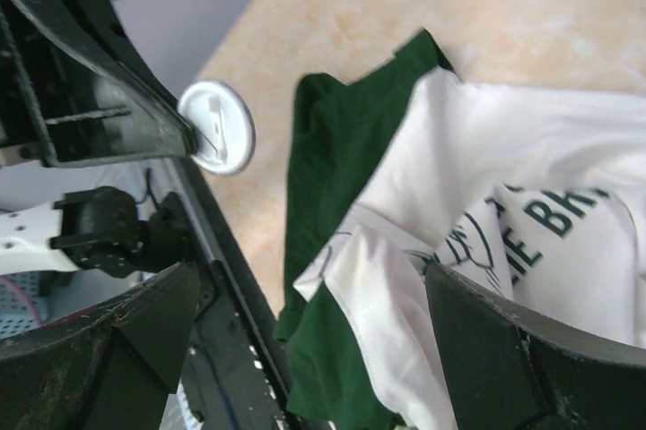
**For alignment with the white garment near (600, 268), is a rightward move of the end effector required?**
Yes

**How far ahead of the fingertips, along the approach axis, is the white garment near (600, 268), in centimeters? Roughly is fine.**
5 centimeters

